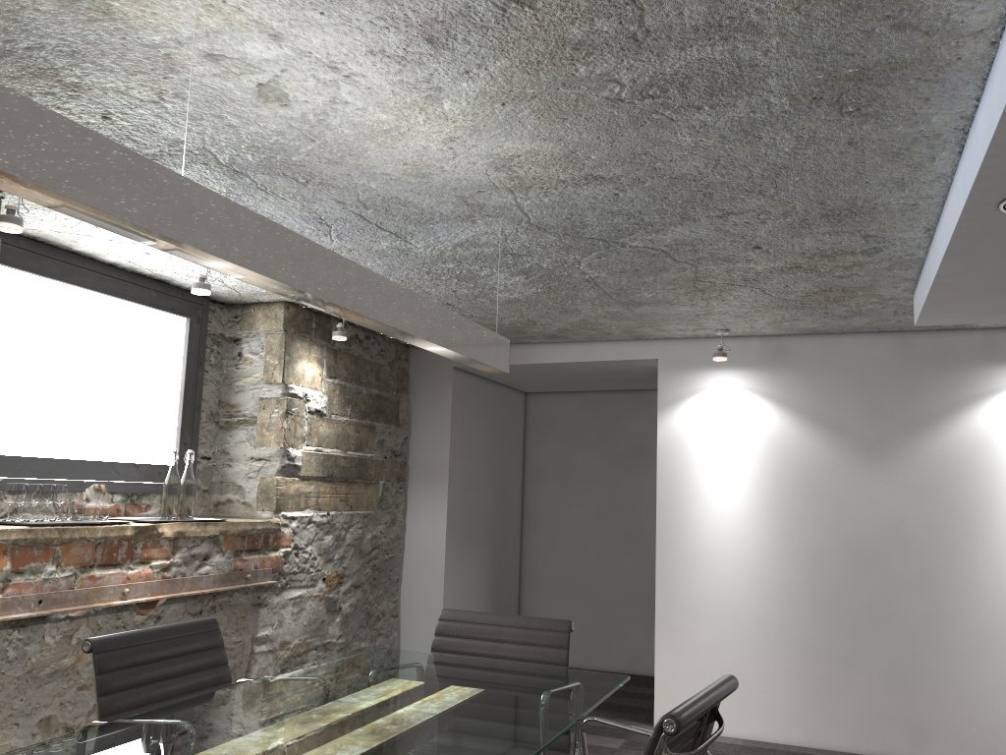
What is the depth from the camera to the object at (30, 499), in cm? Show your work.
Edge pixels: (0, 506), (69, 506)
Actual size across the line of sight ≈ 24.5 cm
Size in the image = 69 - 0 = 69 px
Focal length ≈ 870 px
Depth = focal length * actual size / size in the image = 870 * 24.5 / 69 = 308.9 cm
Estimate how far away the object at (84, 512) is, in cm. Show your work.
Edge pixels: (55, 511), (109, 511)
Actual size across the line of sight ≈ 20.2 cm
Size in the image = 109 - 55 = 54 px
Depth = focal length * actual size / size in the image = 870 * 20.2 / 54 = 325.4 cm
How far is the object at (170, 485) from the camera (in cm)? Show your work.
Edge pixels: (174, 450), (169, 520)
Actual size across the line of sight ≈ 29.3 cm
Size in the image = sqrt((174 - 169)^2 + (520 - 450)^2) = 70 px
Depth = focal length * actual size / size in the image = 870 * 29.3 / 70 = 364.2 cm
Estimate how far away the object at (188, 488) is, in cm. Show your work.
Edge pixels: (191, 449), (185, 519)
Actual size across the line of sight ≈ 30.4 cm
Size in the image = sqrt((191 - 185)^2 + (519 - 449)^2) = 70 px
Depth = focal length * actual size / size in the image = 870 * 30.4 / 70 = 377.8 cm
